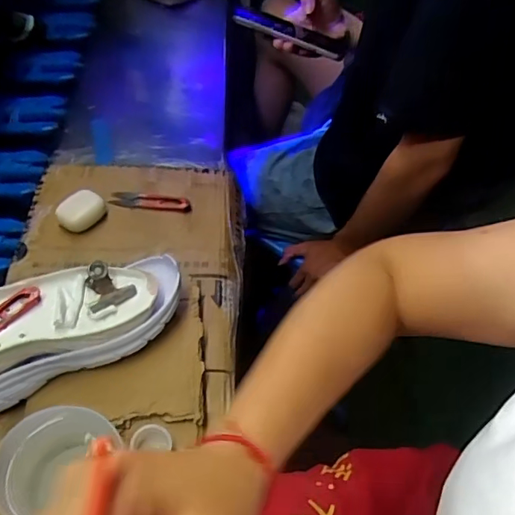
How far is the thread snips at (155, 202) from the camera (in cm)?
63.9
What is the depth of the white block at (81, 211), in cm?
61.3
